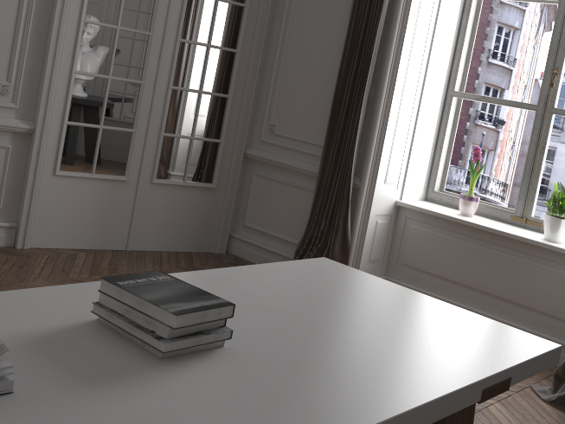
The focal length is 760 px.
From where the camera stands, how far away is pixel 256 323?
2.02 metres

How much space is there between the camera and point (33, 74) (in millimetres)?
4725

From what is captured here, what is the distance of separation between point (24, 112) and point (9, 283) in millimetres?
1157

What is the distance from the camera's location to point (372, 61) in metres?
4.90

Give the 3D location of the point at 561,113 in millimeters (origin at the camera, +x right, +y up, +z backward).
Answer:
(1794, 634, -4943)

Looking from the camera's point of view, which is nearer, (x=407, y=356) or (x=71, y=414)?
(x=71, y=414)

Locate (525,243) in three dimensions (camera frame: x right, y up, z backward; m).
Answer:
(1.49, -0.19, -4.81)

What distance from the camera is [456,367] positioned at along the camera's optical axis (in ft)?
6.53

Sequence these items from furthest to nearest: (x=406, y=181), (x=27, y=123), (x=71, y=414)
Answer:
(x=406, y=181) → (x=27, y=123) → (x=71, y=414)

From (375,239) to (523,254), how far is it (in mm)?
952

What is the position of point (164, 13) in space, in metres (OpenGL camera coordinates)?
(-0.80, 1.34, -5.05)

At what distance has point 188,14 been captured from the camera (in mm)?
5155

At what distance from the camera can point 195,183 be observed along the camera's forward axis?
552 cm

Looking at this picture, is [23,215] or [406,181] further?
[406,181]

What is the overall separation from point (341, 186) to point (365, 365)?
3.24 metres

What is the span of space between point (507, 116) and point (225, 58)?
3776 mm

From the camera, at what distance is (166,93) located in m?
5.22

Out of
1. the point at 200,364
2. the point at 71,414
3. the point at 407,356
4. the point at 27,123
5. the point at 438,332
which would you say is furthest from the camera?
the point at 27,123

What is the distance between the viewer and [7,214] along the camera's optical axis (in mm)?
4868

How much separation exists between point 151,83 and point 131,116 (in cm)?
27

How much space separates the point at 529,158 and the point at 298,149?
1.56 m

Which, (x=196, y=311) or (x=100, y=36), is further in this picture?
(x=100, y=36)

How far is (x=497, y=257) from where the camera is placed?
4922mm
